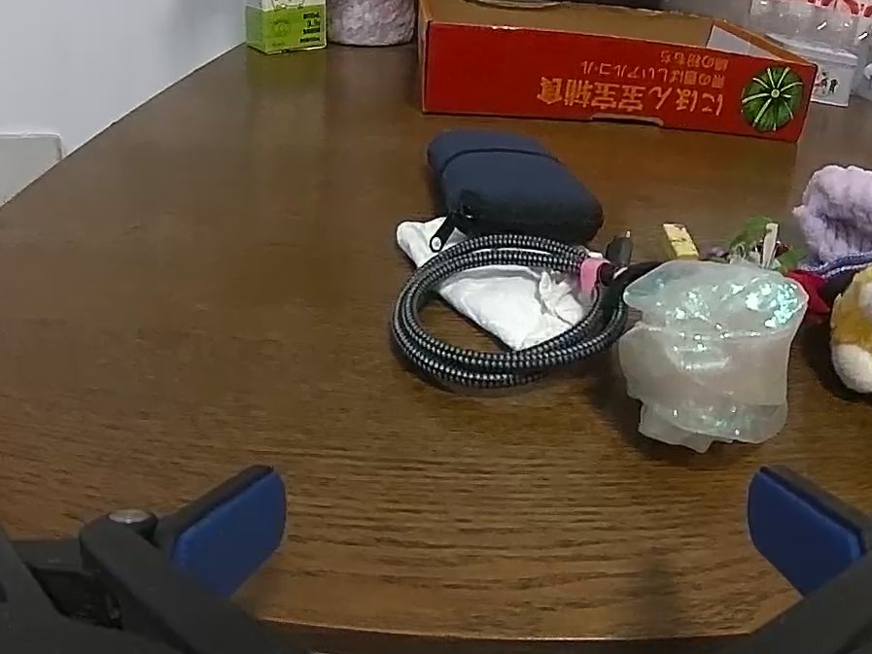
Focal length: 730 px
To turn away from the wrap at x=707, y=356, should the wrist camera pan left or right?
left
After exchanging the two side halves of this picture, would the right half contain the wrap at x=707, y=356?
no
